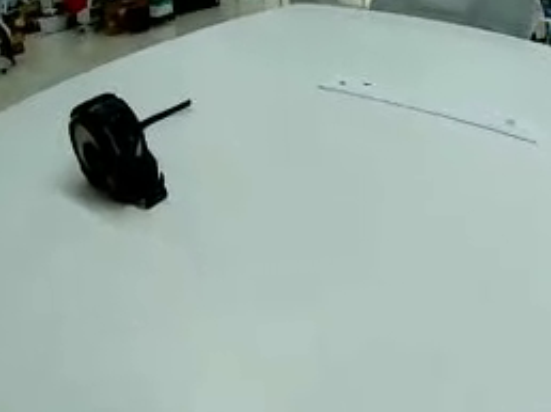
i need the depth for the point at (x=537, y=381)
21.2 centimeters
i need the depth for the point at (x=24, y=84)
331.8 centimeters
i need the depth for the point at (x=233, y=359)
24.6 centimeters
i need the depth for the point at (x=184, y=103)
55.1 centimeters
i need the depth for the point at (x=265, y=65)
70.6 centimeters
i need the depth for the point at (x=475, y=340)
24.2 centimeters
